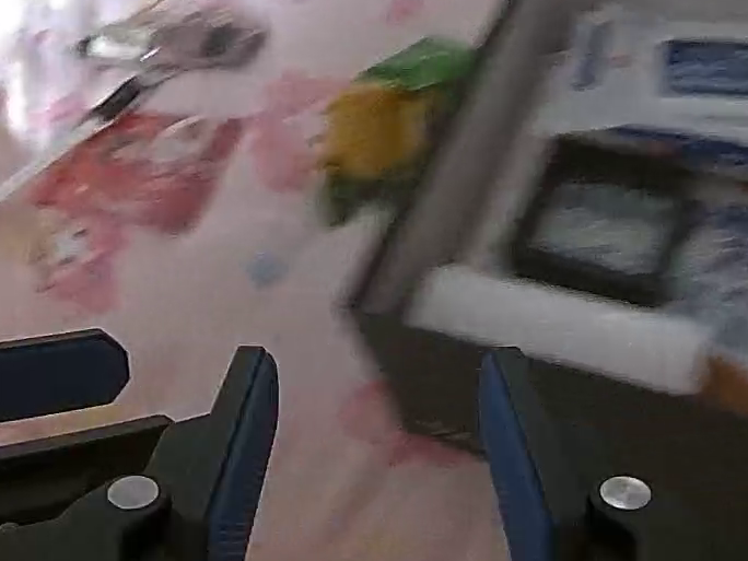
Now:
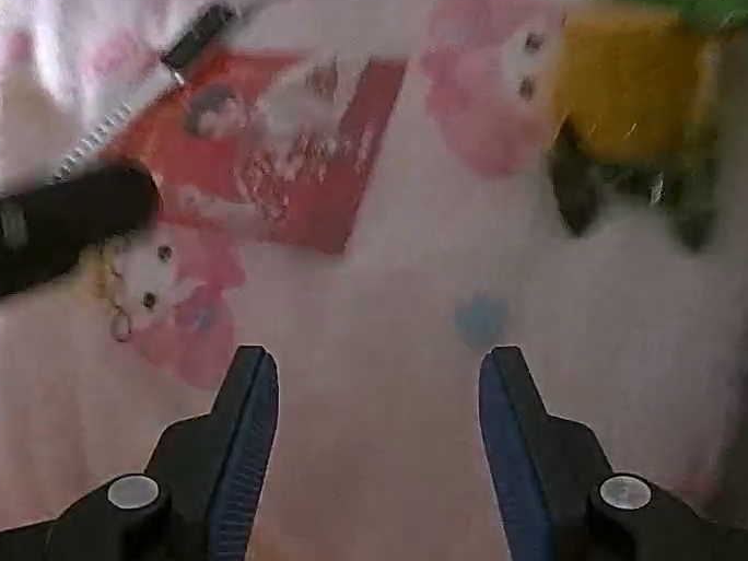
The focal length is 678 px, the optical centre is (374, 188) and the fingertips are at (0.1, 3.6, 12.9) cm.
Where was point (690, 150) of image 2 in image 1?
[404, 168]
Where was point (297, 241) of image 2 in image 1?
[161, 225]
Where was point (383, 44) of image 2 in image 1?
[235, 109]
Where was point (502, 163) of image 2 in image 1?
[296, 181]
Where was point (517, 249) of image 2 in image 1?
[296, 232]
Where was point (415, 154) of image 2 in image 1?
[242, 175]
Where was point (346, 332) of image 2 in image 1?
[181, 278]
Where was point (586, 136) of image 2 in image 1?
[338, 162]
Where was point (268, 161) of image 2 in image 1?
[152, 178]
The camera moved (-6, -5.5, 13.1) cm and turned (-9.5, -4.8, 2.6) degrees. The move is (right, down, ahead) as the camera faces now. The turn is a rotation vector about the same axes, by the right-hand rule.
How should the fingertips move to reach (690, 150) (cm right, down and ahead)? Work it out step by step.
Match in image 1: (404, 168)
Lens distortion: too large to triangulate
Depth by eye ≈ 19.9 cm
Right of the camera ≈ 10.1 cm
Down from the camera ≈ -1.2 cm
Offset = (right, down, depth) - fingertips = (10.1, -1.2, 19.9) - (0.1, 3.6, 12.9) = (10.0, -4.8, 7.0) cm
Would closing now pinch that exact spot? no
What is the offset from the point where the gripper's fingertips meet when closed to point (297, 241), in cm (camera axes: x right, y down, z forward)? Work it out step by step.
Match in image 1: (161, 225)
Lens distortion: small
With the camera's turn undone = (161, 225) rotated by (9.5, 4.8, -2.6) degrees = (221, 121)
Parallax in y = 121 - 241 = -120 px
Pixels from centre = 121 - 188 = -67 px
Depth = (focal length × move down - pixels from centre × move ahead) / parallax = (678 × (-5.5) - (-67) × 13.1) / (-120) = (-3729 - (-877.7)) / (-120) = -2851.3 / (-120) = 23.8 cm
Right of the camera = (x - centre x) × depth / focal length = (297 - 374) × 23.8 / 678 = -2.7 cm
Down from the camera = (y - centre y) × depth / focal length = (241 - 188) × 23.8 / 678 = 1.9 cm
Offset = (right, down, depth) - fingertips = (-2.7, 1.9, 23.8) - (0.1, 3.6, 12.9) = (-2.8, -1.7, 10.9) cm
Would closing now pinch that exact spot? no
